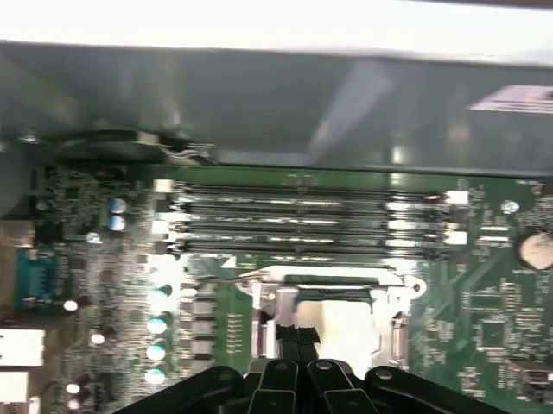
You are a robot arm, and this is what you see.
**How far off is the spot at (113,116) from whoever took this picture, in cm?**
Maybe 11.9 cm.

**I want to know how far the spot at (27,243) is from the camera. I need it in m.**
Around 0.159 m.

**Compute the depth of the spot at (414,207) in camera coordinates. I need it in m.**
Around 0.187 m.

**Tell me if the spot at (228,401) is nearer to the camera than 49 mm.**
No.

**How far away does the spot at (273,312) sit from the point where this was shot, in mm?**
Roughly 185 mm.

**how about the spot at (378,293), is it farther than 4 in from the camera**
Yes.

